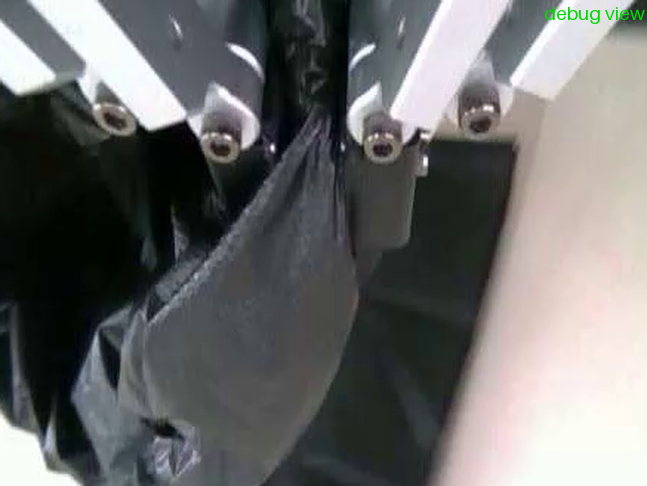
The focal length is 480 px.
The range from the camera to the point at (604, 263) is 32.0 cm.
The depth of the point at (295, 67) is 9.9 cm.
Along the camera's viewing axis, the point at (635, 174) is 33.6 cm out.
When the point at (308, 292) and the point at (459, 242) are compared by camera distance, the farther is the point at (459, 242).
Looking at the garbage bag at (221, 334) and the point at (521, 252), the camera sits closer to the garbage bag at (221, 334).
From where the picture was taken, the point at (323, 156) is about 10.0 cm away.
